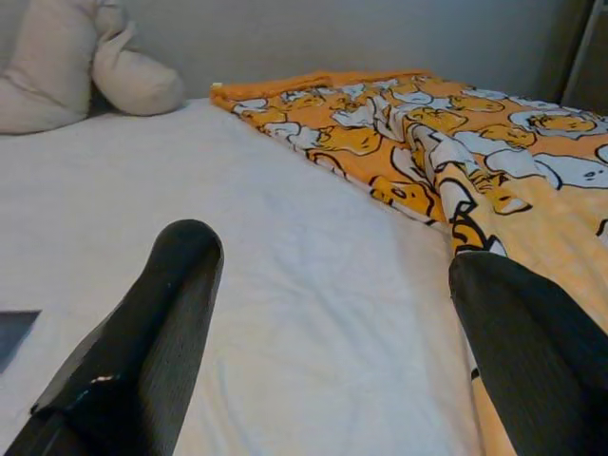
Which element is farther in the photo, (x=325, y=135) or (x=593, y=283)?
(x=325, y=135)

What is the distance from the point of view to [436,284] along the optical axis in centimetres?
39.3

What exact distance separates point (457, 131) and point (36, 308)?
2.432ft

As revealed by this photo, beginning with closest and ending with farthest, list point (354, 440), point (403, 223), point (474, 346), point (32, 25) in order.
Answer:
point (474, 346) < point (354, 440) < point (403, 223) < point (32, 25)

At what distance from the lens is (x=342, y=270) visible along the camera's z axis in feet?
1.390

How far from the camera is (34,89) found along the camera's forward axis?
85.7 cm

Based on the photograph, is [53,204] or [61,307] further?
[53,204]

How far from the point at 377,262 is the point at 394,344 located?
11.8 cm

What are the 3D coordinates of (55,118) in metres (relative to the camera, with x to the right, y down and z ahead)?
(-0.567, -0.254, 0.874)

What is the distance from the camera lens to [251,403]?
0.960 ft

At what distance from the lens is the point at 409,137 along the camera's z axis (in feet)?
2.161

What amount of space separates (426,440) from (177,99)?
93.0cm

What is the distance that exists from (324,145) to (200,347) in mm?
650

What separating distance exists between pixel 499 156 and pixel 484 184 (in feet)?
0.674

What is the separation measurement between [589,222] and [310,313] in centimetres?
36.2

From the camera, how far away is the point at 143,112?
0.929m

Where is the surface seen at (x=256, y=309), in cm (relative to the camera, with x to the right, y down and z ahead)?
(-4.9, 7.7, 37.8)

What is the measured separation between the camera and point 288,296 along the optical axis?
1.282 feet

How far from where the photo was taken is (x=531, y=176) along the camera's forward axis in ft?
1.842

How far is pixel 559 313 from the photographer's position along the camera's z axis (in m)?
0.069

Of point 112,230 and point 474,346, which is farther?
point 112,230

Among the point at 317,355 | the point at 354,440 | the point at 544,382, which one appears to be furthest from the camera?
the point at 317,355

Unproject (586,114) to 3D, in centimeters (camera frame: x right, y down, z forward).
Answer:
(60.3, -25.0, 82.8)
